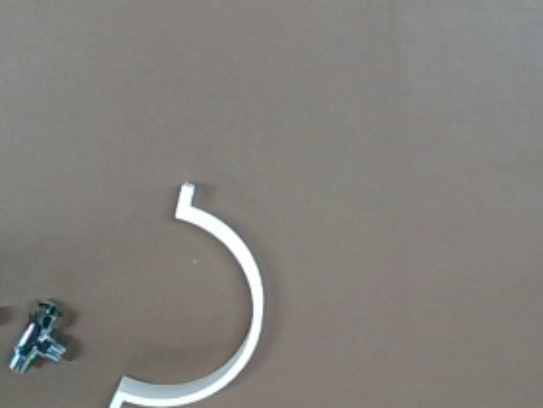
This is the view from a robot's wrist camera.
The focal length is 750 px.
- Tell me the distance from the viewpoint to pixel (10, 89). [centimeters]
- 57.1 cm
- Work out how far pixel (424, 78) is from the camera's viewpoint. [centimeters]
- 56.8 cm
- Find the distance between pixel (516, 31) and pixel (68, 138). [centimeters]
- 35.0 cm
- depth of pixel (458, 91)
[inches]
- 22.4 in
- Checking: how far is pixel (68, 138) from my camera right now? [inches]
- 22.7 in
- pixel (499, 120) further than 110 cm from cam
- No
